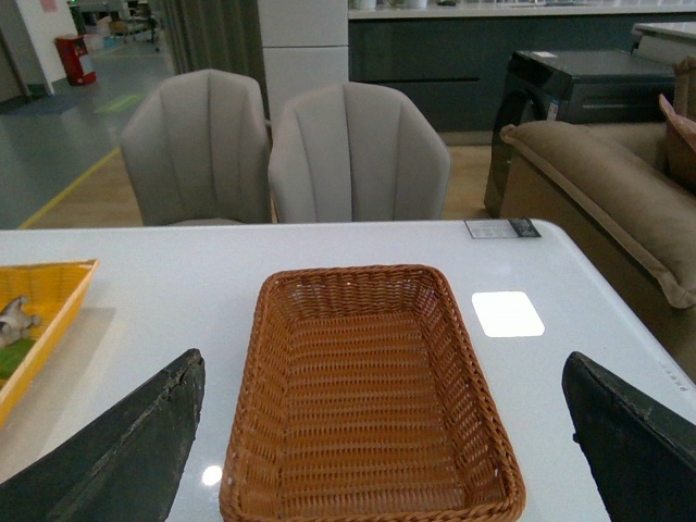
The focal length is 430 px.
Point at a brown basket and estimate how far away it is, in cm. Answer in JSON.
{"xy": [348, 272], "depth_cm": 59.2}
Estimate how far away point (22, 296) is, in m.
0.616
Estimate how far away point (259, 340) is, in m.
0.487
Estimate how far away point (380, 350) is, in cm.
54.9
